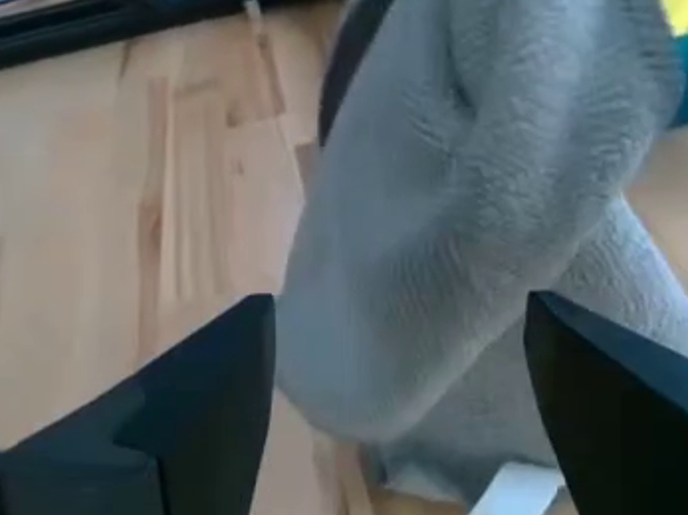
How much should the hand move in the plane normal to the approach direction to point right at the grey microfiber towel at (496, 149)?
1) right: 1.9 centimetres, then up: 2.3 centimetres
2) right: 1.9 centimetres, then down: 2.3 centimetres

1

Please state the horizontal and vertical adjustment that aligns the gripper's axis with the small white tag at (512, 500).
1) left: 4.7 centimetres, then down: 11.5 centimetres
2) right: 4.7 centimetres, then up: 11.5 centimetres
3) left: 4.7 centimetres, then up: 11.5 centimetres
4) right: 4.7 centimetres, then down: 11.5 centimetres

4

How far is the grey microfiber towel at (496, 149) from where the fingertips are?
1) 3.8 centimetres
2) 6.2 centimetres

1

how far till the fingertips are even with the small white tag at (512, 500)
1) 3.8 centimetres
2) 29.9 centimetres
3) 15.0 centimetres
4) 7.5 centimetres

4

